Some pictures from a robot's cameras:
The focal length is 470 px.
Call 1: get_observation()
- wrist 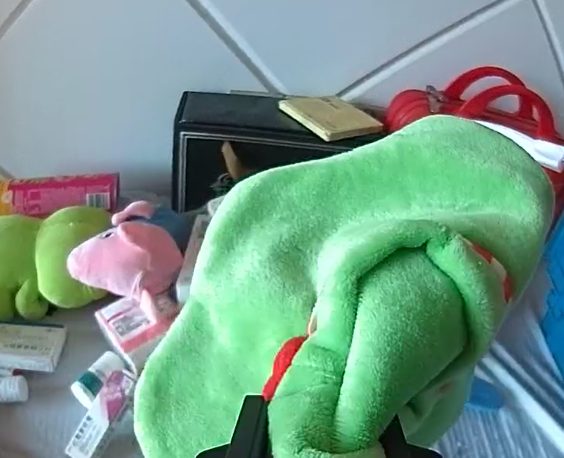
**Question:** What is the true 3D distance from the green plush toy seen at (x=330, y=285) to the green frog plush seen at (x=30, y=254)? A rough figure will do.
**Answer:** 19 inches.

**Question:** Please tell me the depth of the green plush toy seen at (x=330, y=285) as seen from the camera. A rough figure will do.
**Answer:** 4 inches.

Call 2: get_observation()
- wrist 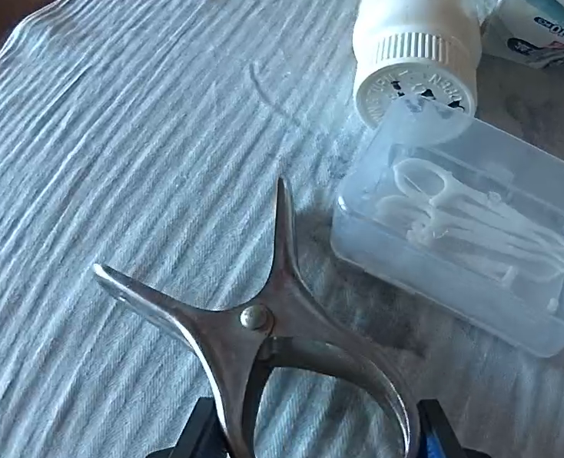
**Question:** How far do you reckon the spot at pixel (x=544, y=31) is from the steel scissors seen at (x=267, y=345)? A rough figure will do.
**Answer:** 7 inches.

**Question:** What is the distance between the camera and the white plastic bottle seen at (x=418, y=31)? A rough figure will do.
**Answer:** 6 inches.

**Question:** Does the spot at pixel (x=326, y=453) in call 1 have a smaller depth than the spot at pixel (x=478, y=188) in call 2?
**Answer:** Yes.

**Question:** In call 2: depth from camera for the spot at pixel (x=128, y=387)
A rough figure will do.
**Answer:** 6 inches.

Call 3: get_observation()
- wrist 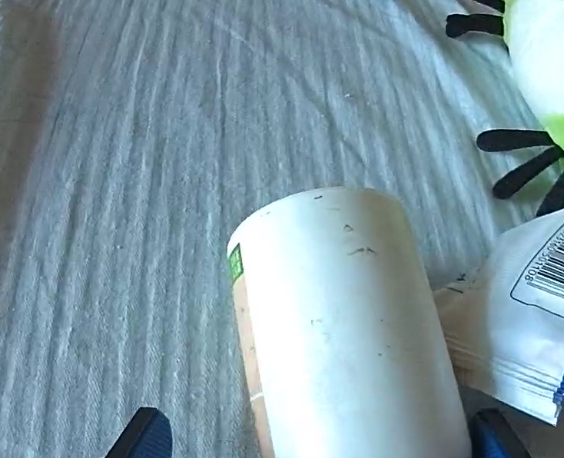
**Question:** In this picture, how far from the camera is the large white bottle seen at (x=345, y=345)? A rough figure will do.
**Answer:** 4 inches.

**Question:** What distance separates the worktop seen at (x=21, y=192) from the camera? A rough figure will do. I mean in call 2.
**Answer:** 7 inches.

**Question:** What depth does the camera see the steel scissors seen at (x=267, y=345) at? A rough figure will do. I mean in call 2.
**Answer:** 5 inches.

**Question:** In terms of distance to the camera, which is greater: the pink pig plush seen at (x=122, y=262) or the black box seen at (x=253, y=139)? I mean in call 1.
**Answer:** The black box.

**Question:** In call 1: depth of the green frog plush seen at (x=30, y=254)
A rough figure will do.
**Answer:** 19 inches.

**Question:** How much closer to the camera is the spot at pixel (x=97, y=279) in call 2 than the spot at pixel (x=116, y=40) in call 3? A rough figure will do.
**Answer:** 2 inches.

